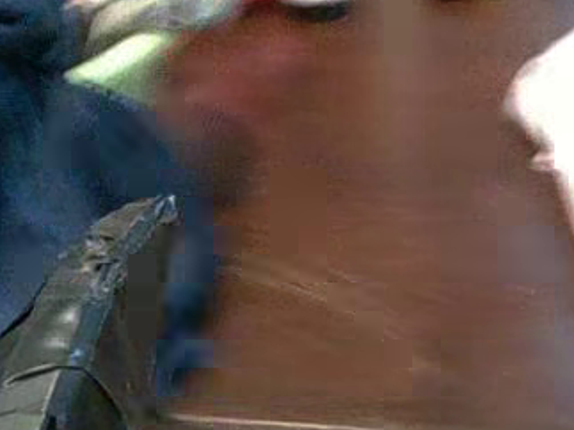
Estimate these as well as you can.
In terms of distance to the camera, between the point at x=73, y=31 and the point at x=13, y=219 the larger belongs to the point at x=73, y=31.
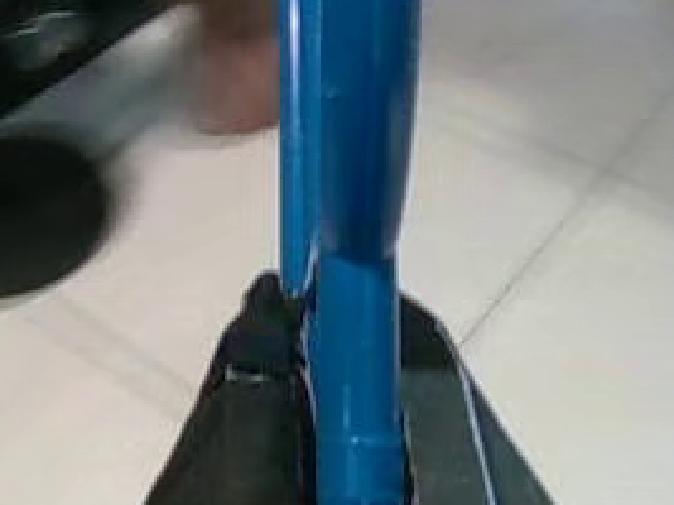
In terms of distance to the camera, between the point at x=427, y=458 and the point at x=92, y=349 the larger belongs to the point at x=92, y=349.
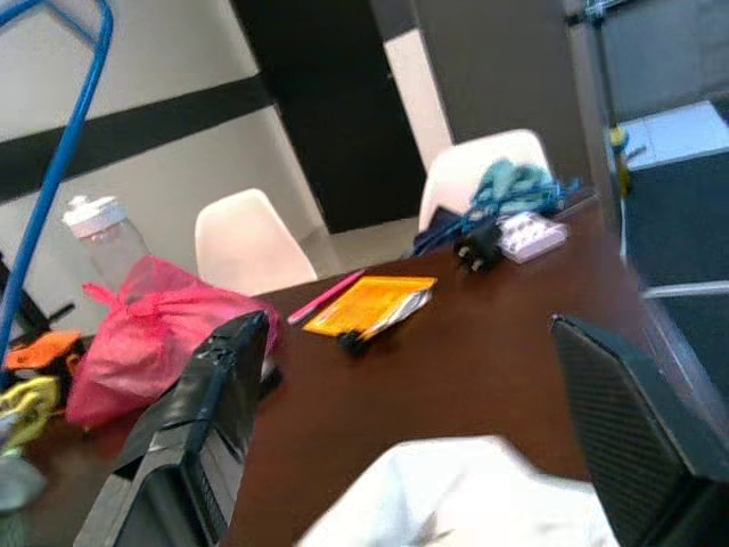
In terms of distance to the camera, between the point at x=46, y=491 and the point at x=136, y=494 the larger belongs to the point at x=46, y=491.
